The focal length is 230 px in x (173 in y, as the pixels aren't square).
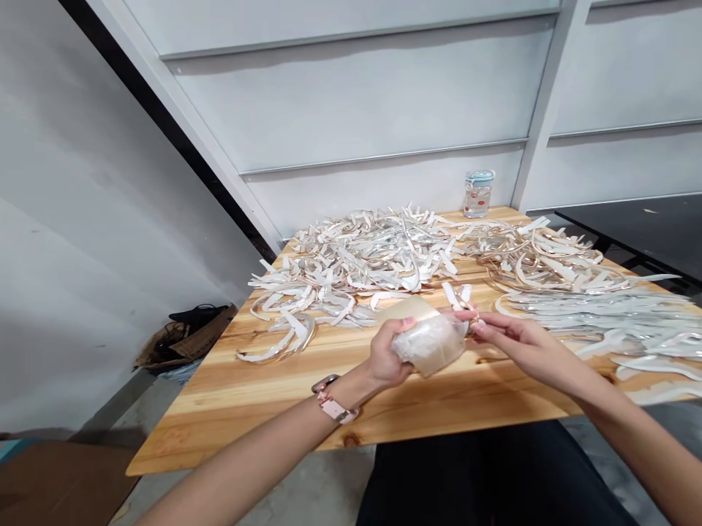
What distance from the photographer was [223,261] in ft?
4.476

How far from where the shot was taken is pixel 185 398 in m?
0.368

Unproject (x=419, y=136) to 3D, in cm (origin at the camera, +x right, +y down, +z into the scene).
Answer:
(20.9, -51.0, 66.7)

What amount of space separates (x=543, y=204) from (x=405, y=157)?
1.738 ft

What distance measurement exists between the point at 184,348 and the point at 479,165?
1533mm

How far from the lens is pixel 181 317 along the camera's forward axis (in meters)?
1.397

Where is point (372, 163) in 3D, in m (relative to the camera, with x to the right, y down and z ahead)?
(0.076, -0.425, 0.742)

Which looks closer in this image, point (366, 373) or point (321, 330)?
point (366, 373)

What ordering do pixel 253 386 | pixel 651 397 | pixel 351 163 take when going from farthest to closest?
1. pixel 351 163
2. pixel 253 386
3. pixel 651 397

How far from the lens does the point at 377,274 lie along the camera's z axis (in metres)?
0.480

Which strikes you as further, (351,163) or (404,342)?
(351,163)

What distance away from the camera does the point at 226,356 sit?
419 millimetres

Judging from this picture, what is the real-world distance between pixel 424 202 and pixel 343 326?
0.634 metres

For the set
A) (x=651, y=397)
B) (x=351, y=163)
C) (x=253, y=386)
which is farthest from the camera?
(x=351, y=163)

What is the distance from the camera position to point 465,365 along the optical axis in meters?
0.282

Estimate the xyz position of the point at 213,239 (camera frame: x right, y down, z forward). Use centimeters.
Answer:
(-66.1, -15.8, 133.3)

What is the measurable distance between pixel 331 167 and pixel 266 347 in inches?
27.14

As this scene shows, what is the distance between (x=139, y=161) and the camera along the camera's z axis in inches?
46.88

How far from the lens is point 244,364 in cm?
39.6

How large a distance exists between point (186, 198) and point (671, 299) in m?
1.657

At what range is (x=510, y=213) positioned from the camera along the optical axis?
0.698m

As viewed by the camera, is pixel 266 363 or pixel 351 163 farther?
pixel 351 163

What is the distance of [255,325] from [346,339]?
0.185m
